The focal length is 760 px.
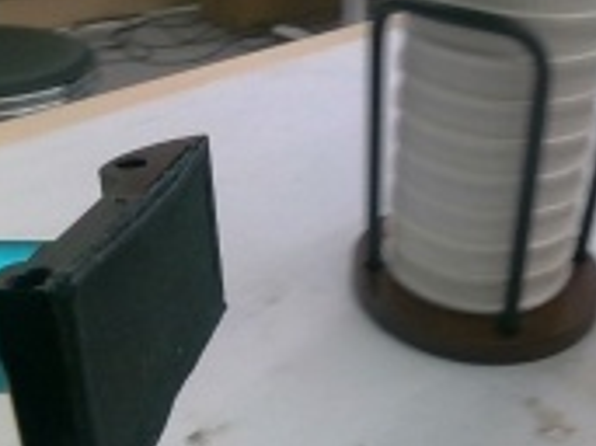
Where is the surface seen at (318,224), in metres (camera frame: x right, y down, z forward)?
(0.011, 0.001, 0.366)

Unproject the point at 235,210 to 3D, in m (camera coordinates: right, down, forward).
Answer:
(-0.029, -0.006, 0.377)

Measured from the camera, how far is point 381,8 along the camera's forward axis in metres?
0.255

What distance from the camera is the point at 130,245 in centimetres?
8.1

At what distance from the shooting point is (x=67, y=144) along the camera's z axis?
44.3 centimetres

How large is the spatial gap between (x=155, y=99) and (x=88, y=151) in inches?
3.21

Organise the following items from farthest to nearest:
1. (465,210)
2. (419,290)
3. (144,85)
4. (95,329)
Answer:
(144,85)
(419,290)
(465,210)
(95,329)

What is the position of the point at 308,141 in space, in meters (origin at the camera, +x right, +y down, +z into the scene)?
(0.007, -0.048, 0.448)

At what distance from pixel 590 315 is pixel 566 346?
1.7 centimetres

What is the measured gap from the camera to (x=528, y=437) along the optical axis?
0.806 feet

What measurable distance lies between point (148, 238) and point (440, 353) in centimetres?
21.1

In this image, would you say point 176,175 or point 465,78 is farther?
point 465,78

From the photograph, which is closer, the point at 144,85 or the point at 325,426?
the point at 325,426

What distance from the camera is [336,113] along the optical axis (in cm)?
48.9

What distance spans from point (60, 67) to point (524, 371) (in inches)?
40.62

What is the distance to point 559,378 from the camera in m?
0.269

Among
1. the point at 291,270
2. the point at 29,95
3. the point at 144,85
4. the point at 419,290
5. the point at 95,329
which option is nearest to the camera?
the point at 95,329

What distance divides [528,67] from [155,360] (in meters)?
0.182

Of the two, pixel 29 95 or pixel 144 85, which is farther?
pixel 29 95

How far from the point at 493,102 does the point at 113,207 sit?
7.12 inches

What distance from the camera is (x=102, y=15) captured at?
2761 millimetres

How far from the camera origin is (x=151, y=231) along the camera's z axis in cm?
8.6

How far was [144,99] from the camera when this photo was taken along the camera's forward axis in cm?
50.4
